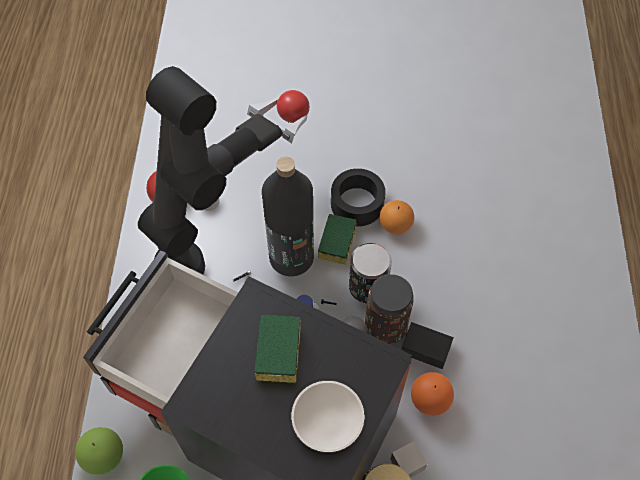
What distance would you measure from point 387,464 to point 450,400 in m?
0.18

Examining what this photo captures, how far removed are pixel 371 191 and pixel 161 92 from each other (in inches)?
22.50

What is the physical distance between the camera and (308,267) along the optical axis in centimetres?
150.7

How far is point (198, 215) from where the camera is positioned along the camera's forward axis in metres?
1.57

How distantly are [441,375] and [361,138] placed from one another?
569mm

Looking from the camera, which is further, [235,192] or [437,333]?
[235,192]

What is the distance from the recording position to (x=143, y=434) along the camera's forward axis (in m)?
1.35

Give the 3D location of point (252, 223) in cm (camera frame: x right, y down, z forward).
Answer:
(-13.5, -3.3, 156.6)

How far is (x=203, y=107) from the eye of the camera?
116.0cm

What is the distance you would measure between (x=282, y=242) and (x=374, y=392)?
15.00 inches

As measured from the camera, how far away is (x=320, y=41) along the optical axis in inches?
71.32

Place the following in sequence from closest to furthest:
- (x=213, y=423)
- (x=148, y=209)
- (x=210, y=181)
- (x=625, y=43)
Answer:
(x=213, y=423) → (x=210, y=181) → (x=148, y=209) → (x=625, y=43)

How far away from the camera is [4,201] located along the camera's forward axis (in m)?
2.35

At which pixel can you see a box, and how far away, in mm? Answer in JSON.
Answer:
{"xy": [427, 345], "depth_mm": 1401}

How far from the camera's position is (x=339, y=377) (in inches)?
44.28

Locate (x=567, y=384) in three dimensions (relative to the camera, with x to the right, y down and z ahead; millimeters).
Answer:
(444, 259, 1399)

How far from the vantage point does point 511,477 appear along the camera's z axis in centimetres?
131.7

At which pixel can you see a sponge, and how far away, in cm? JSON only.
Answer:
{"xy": [278, 348], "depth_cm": 111.0}
